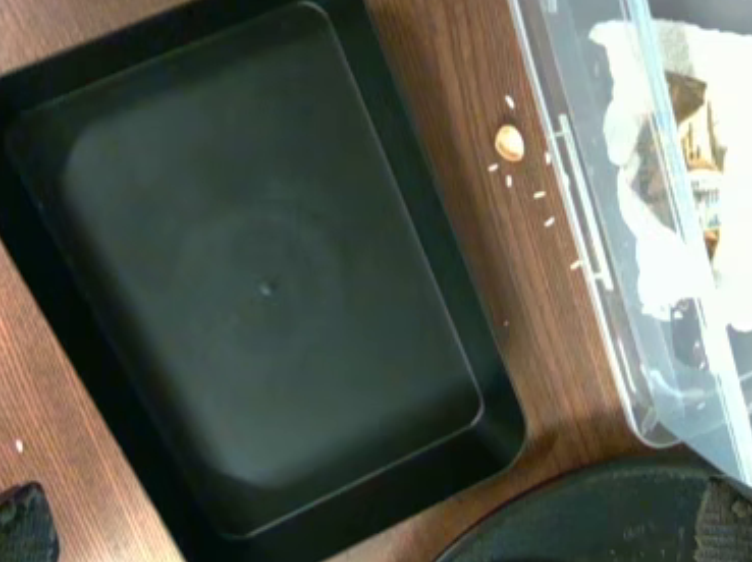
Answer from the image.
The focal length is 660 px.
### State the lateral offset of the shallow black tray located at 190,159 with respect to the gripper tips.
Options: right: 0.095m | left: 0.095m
left: 0.095m

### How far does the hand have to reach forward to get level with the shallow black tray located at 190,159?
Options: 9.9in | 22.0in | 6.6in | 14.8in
9.9in

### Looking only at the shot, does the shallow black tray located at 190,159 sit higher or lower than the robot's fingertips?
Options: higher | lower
higher

